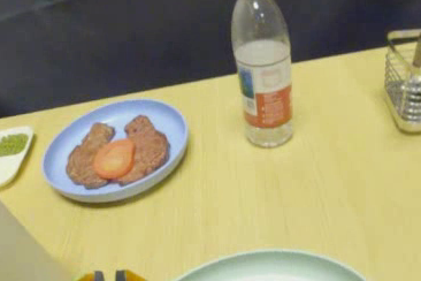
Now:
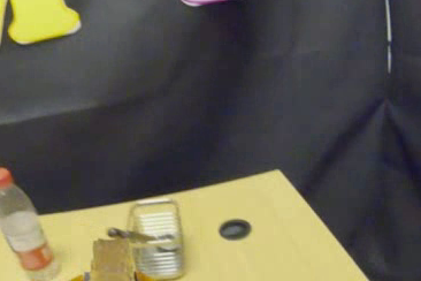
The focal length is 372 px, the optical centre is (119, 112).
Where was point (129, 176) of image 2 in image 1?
[324, 31]
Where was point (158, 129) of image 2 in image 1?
out of view
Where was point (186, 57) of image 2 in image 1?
out of view
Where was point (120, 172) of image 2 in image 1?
[310, 35]
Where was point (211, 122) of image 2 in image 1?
out of view
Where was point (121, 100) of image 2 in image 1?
out of view
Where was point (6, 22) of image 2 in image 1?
out of view
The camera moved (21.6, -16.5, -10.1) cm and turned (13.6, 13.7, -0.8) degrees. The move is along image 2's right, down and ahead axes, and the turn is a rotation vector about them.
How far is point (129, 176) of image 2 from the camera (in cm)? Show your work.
In image 1: (324, 31)
Lens distortion: too large to triangulate
Depth ≈ 86.9 cm
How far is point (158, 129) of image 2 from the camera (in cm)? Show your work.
In image 1: out of view, so can't triangulate
Depth ≈ 83.4 cm
